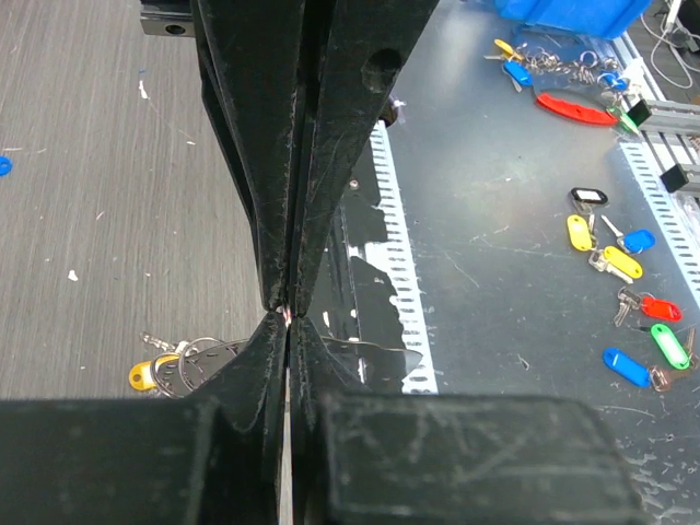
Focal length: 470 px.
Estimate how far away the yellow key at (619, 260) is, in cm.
52.3
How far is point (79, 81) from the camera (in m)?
0.511
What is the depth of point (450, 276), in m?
0.480
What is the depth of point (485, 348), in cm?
44.9
